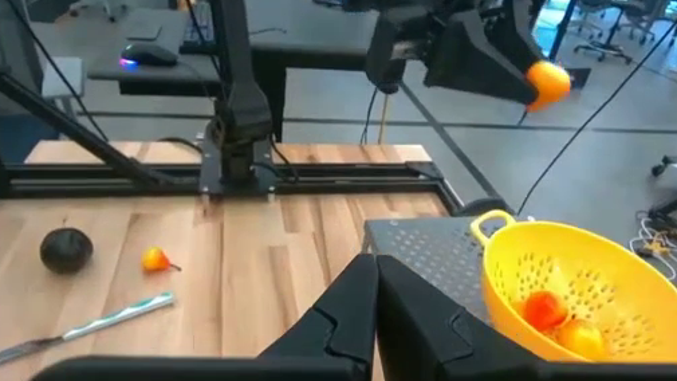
What distance separates the point at (657, 184) from the camera? I need it in cm. Number only.
284
how far is the point at (298, 297) from the point at (272, 75) in real life
I need it in cm. Number only.
63
Judging from the image, how far is the point at (503, 97) from the point at (598, 142)? I need it in cm. Number only.
354
